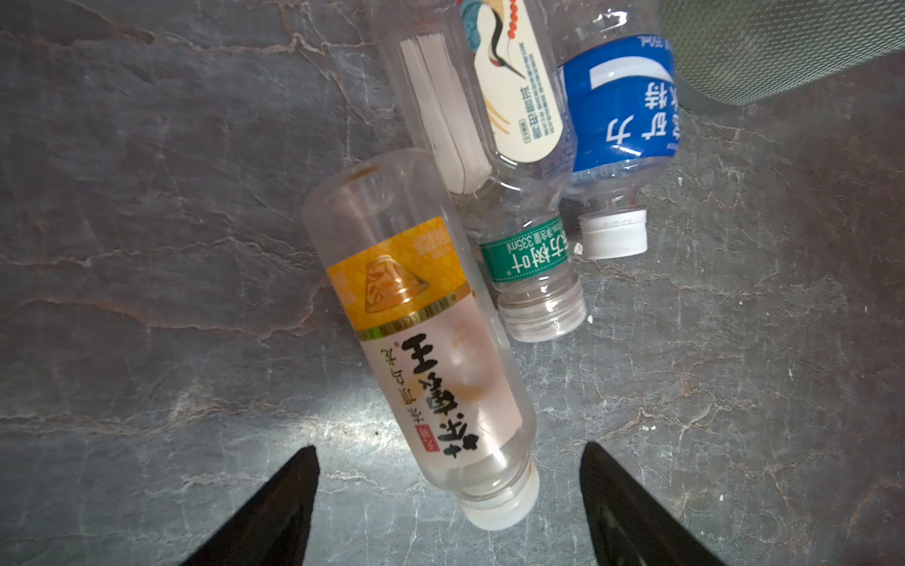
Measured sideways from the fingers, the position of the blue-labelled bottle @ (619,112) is 75mm to the right.
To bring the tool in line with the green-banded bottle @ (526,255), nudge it right.
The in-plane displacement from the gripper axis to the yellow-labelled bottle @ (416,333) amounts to 10mm to the left and 22mm up.
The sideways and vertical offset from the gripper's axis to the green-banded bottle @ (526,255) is 35mm to the right and 35mm up.
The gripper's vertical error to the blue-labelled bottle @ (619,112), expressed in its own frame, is 87mm up.
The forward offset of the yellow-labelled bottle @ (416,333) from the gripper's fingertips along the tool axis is 31mm.
